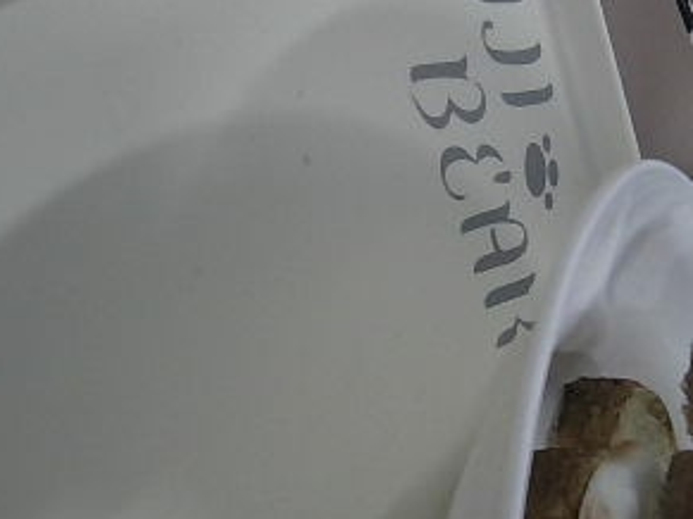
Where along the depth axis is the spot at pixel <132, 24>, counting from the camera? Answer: Its depth is about 0.196 m.
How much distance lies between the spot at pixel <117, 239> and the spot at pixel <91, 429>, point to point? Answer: The distance is about 0.032 m.
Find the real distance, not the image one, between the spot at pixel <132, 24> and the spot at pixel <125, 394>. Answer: Close to 0.064 m.
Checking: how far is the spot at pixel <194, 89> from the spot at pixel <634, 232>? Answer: roughly 0.095 m
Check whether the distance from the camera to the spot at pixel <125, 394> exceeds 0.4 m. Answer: No.
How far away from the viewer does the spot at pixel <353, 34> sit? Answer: 0.246 m.
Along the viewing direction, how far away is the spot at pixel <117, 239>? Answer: It's roughly 0.192 m from the lens.
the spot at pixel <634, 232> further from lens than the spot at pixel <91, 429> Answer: Yes.
